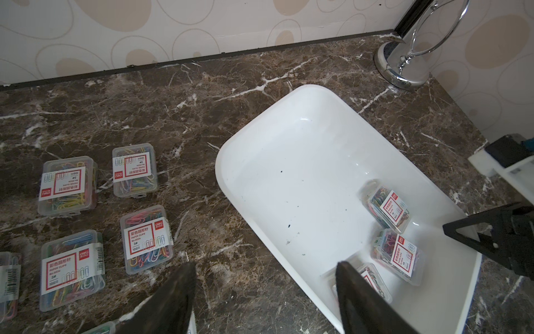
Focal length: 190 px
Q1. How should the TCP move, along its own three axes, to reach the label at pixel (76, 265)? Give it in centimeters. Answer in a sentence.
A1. Move 21.6 centimeters to the left, 10.4 centimeters down and 8.2 centimeters forward.

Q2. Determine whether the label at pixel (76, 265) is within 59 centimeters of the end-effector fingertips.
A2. yes

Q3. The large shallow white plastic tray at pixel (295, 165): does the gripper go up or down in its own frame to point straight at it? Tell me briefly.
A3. It's down.

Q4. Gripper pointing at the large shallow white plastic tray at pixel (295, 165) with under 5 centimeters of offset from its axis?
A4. no

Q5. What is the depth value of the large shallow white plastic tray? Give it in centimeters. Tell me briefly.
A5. Roughly 33.6 centimeters from the viewpoint.

